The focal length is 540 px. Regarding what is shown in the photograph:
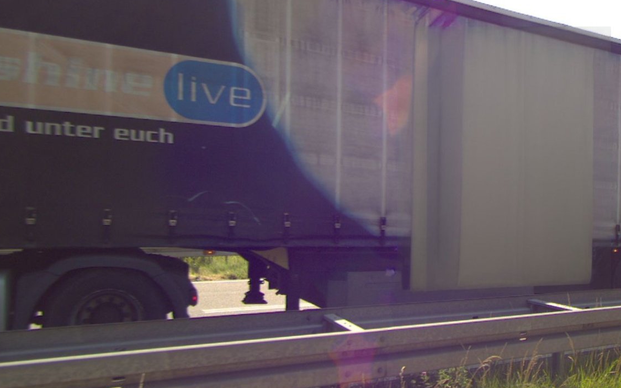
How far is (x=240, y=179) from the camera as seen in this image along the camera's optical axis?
17.8 ft

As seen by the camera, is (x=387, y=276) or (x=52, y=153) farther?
(x=387, y=276)

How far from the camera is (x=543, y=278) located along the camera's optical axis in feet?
22.5

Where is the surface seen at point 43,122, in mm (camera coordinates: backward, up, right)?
(-4923, 554, -2145)

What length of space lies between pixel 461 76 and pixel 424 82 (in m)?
0.53

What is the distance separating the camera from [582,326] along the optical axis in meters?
3.96

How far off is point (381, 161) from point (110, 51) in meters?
2.74

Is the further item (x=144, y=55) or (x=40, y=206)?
(x=144, y=55)

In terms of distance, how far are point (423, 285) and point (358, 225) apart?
4.76 ft

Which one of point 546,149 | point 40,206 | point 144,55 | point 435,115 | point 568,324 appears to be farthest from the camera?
point 546,149

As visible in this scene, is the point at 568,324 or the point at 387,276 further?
the point at 387,276

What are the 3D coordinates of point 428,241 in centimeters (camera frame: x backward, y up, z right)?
(-620, -53, 138)

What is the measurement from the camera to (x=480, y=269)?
649 cm

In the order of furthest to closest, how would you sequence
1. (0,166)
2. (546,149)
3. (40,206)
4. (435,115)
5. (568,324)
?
(546,149) → (435,115) → (0,166) → (40,206) → (568,324)

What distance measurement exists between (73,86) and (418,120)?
11.1 feet

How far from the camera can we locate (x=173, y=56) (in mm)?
5254

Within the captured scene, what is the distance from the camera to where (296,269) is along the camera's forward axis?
226 inches

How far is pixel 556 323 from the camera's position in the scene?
3.77m

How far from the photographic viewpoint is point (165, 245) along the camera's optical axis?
5273mm

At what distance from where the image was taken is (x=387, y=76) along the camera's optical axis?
598cm

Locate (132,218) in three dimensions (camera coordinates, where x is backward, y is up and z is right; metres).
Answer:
(-5.18, -0.21, -1.55)

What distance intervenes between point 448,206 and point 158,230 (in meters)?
3.15

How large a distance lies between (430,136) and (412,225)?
40.1 inches
